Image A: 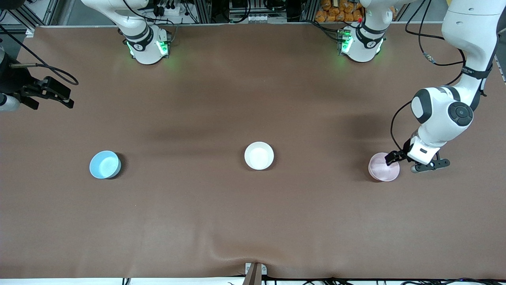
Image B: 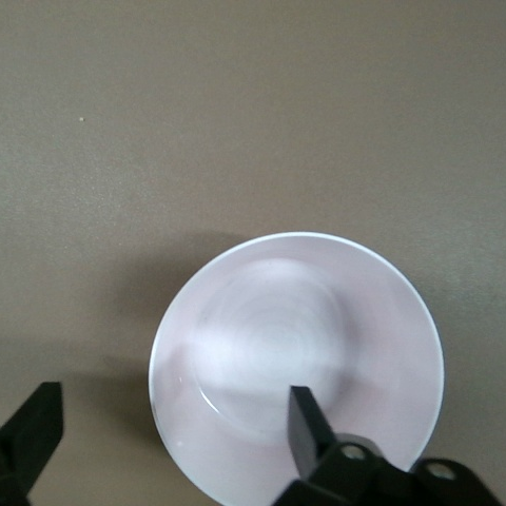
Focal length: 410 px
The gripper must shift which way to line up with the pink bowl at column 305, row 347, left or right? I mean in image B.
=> right
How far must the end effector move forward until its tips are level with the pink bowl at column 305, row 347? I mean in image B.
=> 4.1 centimeters
